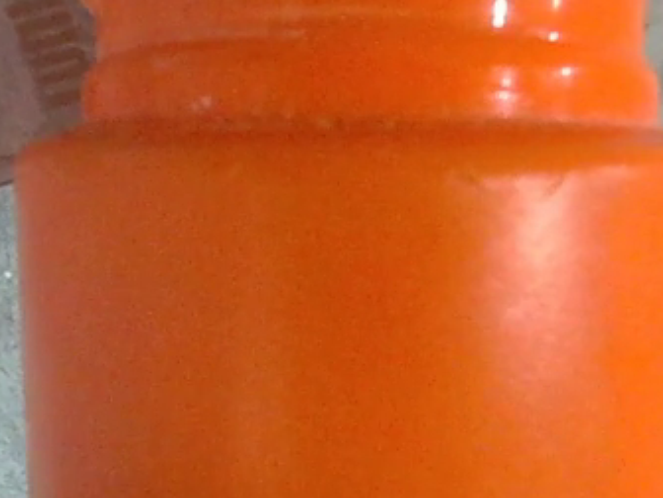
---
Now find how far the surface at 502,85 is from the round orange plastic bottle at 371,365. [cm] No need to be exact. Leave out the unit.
2
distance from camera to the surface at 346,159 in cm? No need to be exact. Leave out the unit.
5
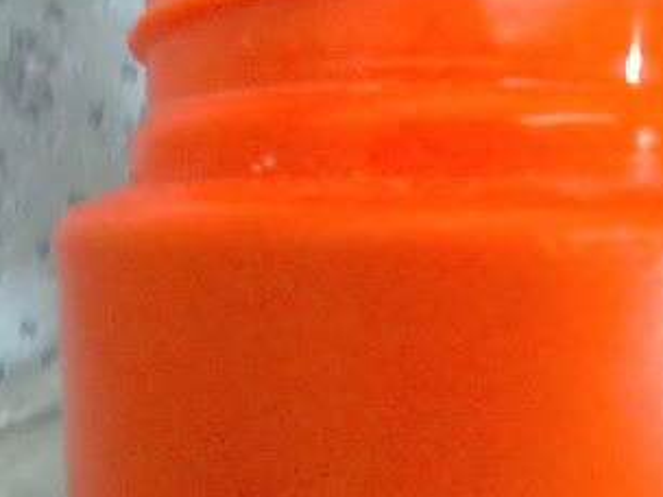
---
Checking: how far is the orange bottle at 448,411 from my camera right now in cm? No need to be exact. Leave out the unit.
5
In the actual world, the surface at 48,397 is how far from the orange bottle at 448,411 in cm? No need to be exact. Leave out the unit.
52
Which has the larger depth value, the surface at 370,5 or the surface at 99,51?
surface at 99,51
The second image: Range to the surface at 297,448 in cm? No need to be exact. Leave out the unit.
5
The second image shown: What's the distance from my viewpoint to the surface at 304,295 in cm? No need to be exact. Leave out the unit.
5
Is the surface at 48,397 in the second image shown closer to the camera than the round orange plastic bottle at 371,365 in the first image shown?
No.
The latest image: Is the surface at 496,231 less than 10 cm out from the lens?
Yes.
